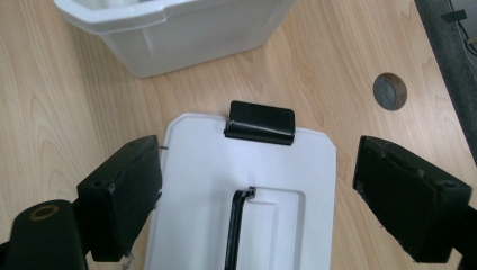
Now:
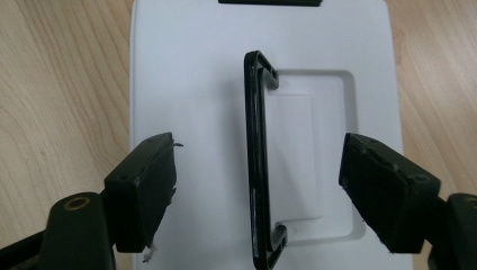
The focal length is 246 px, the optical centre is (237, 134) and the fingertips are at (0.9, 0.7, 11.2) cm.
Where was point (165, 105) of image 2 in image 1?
[177, 204]
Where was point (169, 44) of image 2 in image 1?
[187, 161]
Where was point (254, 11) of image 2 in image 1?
[248, 145]
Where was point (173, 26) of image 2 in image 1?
[193, 149]
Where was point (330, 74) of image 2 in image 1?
[291, 191]
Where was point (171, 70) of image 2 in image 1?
[186, 179]
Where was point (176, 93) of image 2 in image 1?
[185, 196]
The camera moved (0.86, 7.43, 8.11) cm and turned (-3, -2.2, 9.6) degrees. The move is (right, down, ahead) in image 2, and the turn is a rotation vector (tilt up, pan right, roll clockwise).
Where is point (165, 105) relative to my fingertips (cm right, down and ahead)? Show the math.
Same point in image 1: (177, 204)
Lens distortion: small
With the camera's turn undone = (177, 204) rotated by (3, 2.2, -9.6) degrees = (199, 198)
Shift in y = 198 - 105 = 93 px
Pixels from centre = 198 - 134 = 64 px
Depth = (focal length * move down - pixels from centre * move ahead) / shift = (246 * 7.43 - 64 * 8.11) / 93 = (1827.78 - 519.04) / 93 = 1308.74 / 93 = 14.1 cm
Right of the camera = (x - centre x) * depth / focal length = (165 - 237) * 14.1 / 246 = -4.1 cm
Down from the camera = (y - centre y) * depth / focal length = (105 - 134) * 14.1 / 246 = -1.7 cm
From the fingertips = (right, down, depth) - fingertips = (-4.1, -1.7, 14.1) - (0.9, 0.7, 11.2) = (-5.0, -2.4, 2.9) cm
Between the fingers? no
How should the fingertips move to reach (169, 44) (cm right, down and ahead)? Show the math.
Same point in image 1: (187, 161)
Lens distortion: small
With the camera's turn undone = (187, 161) rotated by (3, 2.2, -9.6) degrees = (201, 155)
Shift in y = 155 - 44 = 111 px
Pixels from centre = 155 - 134 = 21 px
Depth = (focal length * move down - pixels from centre * move ahead) / shift = (246 * 7.43 - 21 * 8.11) / 111 = (1827.78 - 170.31) / 111 = 1657.47 / 111 = 14.9 cm
Right of the camera = (x - centre x) * depth / focal length = (169 - 237) * 14.9 / 246 = -4.1 cm
Down from the camera = (y - centre y) * depth / focal length = (44 - 134) * 14.9 / 246 = -5.5 cm
From the fingertips = (right, down, depth) - fingertips = (-4.1, -5.5, 14.9) - (0.9, 0.7, 11.2) = (-5.0, -6.2, 3.7) cm
Between the fingers? no
